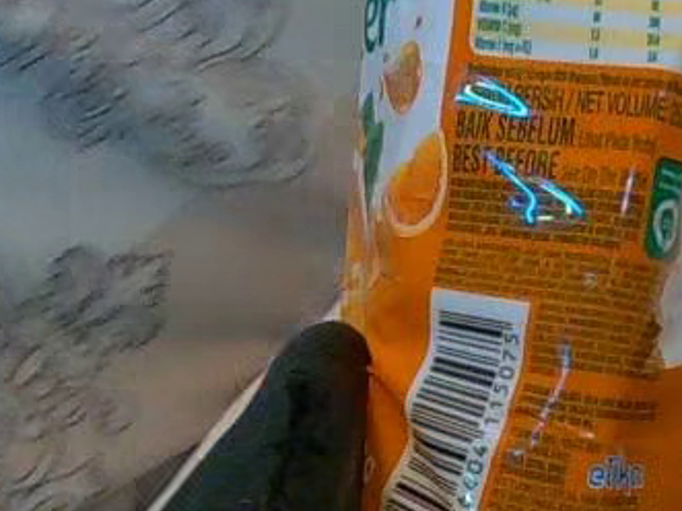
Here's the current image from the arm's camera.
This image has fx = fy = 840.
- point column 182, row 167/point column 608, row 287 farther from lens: Point column 182, row 167
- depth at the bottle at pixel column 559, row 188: 8cm
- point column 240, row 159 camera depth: 49cm
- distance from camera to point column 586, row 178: 8cm
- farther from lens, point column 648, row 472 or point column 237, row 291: Point column 237, row 291
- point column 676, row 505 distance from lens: 8cm
